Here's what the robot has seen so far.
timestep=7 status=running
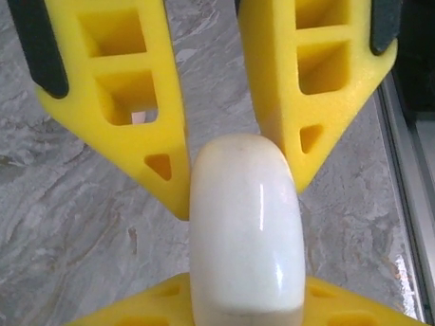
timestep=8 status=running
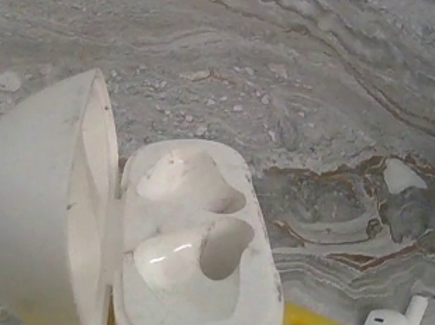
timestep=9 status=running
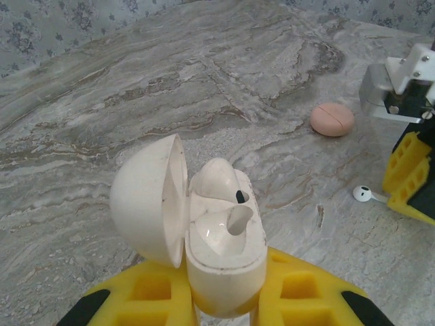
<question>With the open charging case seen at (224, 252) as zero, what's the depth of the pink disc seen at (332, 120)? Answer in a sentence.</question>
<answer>Compared with the open charging case seen at (224, 252), the pink disc seen at (332, 120) is farther from the lens by 24.3 centimetres.</answer>
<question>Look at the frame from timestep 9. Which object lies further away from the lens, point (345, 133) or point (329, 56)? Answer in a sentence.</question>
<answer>Between point (345, 133) and point (329, 56), the object deeper in the scene is point (329, 56).</answer>
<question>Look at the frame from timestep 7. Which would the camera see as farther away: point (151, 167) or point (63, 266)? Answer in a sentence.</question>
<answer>Of point (151, 167) and point (63, 266), the more remote from the camera is point (63, 266).</answer>
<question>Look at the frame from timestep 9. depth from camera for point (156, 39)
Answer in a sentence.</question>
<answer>Point (156, 39) sits 50.4 centimetres from the camera.</answer>
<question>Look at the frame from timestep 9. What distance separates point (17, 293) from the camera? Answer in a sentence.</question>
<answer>Point (17, 293) lies at roughly 20.6 centimetres from the camera.</answer>
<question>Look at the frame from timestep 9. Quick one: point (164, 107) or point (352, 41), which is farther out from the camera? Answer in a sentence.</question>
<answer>Comparing point (352, 41) with point (164, 107), the object at greater depth is point (352, 41).</answer>
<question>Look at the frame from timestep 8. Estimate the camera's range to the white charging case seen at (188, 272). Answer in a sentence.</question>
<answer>The distance from the camera to the white charging case seen at (188, 272) comes out to 7.2 centimetres.</answer>
